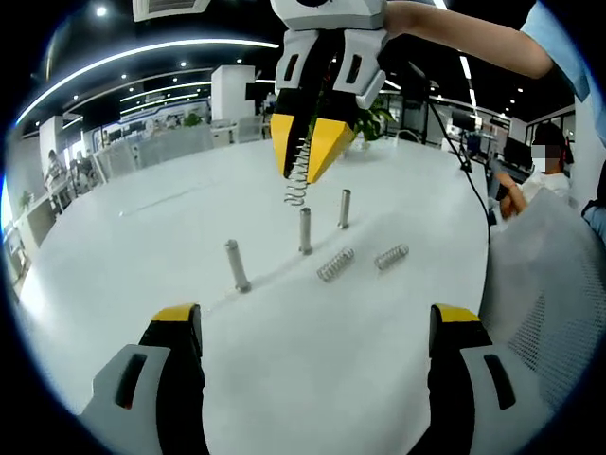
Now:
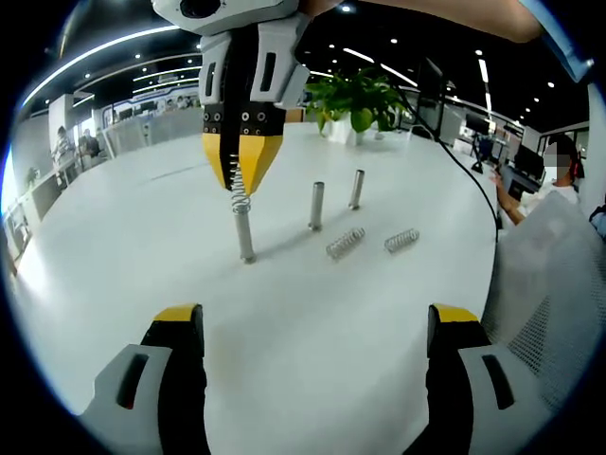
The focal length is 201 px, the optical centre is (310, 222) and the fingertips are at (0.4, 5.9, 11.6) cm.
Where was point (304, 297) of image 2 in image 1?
[298, 322]
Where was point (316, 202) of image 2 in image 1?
[304, 227]
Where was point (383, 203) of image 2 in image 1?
[371, 218]
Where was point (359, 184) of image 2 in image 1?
[346, 203]
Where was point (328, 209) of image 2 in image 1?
[316, 231]
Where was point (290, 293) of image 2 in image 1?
[284, 319]
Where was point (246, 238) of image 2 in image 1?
[239, 268]
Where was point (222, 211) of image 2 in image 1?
[216, 241]
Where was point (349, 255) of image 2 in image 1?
[340, 276]
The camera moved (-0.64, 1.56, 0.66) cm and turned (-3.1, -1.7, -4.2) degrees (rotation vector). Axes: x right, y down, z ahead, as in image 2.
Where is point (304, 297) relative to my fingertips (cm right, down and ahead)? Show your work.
In image 1: (298, 322)
Lens distortion: too large to triangulate
Depth ~ 16.2 cm
Right of the camera ~ -0.6 cm
Down from the camera ~ 6.4 cm
From the fingertips = (right, down, depth) - fingertips = (-0.6, 6.4, 16.2) - (0.4, 5.9, 11.6) = (-1.0, 0.5, 4.6) cm
Between the fingers? no
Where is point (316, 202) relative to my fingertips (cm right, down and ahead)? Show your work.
In image 1: (304, 227)
Lens distortion: small
With the camera's turn undone = (304, 227) rotated by (3.1, 1.7, 4.2) degrees = (310, 216)
Parallax in y = 216 - 202 = 14 px
Pixels from centre = 216 - 222 = -6 px
Depth = (focal length * move down - pixels from centre * move ahead) / parallax = (201 * 1.56 - (-6) * 0.66) / 14 = (313.56 - (-3.96)) / 14 = 317.52 / 14 = 22.7 cm
Right of the camera = (x - centre x) * depth / focal length = (316 - 310) * 22.7 / 201 = 0.7 cm
Down from the camera = (y - centre y) * depth / focal length = (202 - 222) * 22.7 / 201 = -2.3 cm
From the fingertips = (right, down, depth) - fingertips = (0.7, -2.3, 22.7) - (0.4, 5.9, 11.6) = (0.3, -8.2, 11.1) cm
Between the fingers? no
